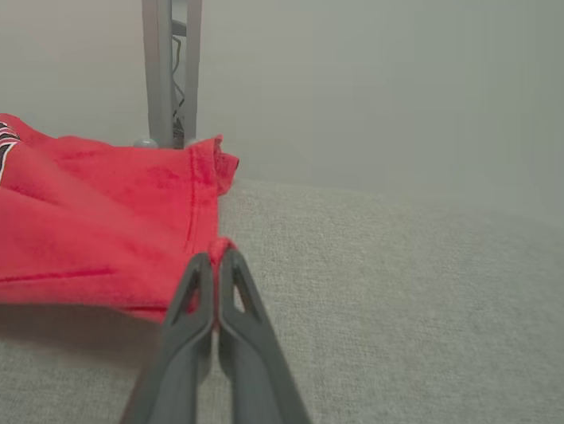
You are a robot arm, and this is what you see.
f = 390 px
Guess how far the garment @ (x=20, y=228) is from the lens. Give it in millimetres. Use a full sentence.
The distance between the lens and the garment @ (x=20, y=228) is 159 millimetres.

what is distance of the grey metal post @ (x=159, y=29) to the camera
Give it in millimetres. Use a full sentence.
From where the picture was taken, the grey metal post @ (x=159, y=29) is about 477 millimetres away.

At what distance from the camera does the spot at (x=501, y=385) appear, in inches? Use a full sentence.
Seen from the camera, the spot at (x=501, y=385) lies at a depth of 8.4 inches.

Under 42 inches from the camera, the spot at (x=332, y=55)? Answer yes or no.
yes

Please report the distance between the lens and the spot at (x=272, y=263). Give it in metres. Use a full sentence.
The distance from the camera to the spot at (x=272, y=263) is 0.245 metres.

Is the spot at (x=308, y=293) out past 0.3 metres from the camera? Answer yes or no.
no

